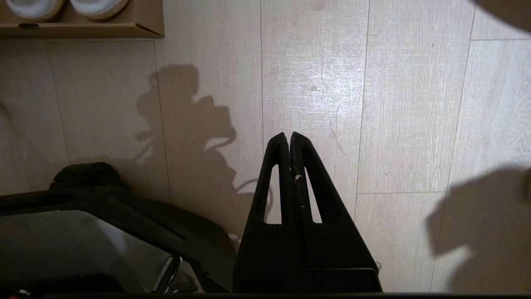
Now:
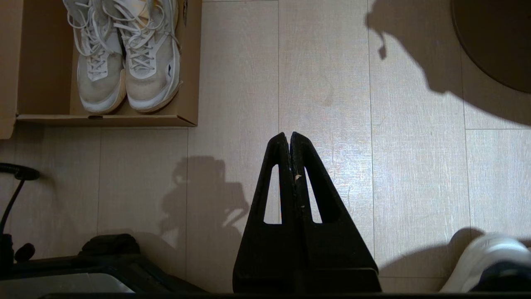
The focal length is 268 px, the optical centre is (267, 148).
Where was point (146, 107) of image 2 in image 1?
[96, 12]
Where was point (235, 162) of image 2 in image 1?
[213, 81]
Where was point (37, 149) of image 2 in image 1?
out of view
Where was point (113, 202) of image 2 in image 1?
[81, 128]
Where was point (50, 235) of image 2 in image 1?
[17, 165]
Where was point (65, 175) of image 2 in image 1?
[15, 99]
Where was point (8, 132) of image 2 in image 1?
out of view
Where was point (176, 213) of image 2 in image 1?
[152, 138]
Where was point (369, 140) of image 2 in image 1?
[363, 53]
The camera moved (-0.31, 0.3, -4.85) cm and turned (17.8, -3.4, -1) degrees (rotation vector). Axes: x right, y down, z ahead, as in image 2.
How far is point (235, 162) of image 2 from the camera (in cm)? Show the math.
Match in image 1: (213, 81)
Lens distortion: small
Without the rotation = (213, 81) rotated by (-17.8, 3.4, 1) degrees = (231, 165)
Parallax in x = 231 - 235 = -4 px, too small to triangulate
Estimated depth ~ 60.5 cm
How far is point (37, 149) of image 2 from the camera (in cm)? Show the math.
Match in image 1: out of view, so can't triangulate
Estimated depth ~ 62.3 cm
